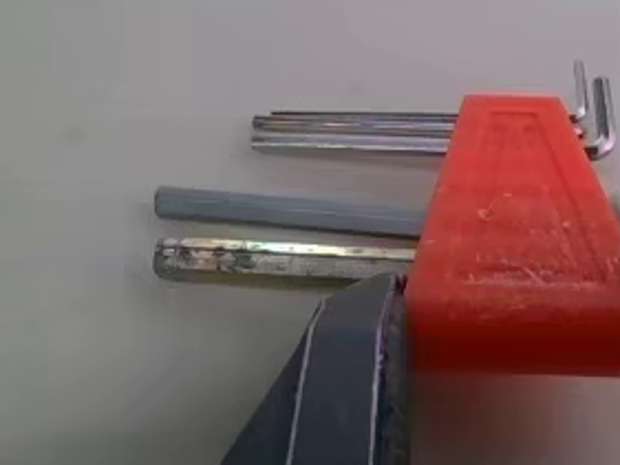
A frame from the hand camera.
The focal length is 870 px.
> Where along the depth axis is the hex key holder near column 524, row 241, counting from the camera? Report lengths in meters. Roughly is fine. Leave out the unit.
0.10
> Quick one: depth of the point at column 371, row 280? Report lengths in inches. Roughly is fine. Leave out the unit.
4
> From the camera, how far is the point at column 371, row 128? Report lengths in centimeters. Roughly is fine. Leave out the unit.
14
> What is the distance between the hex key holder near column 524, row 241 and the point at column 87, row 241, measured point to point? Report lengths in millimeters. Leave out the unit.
57
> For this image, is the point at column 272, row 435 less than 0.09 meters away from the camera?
yes
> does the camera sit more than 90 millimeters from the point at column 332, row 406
no
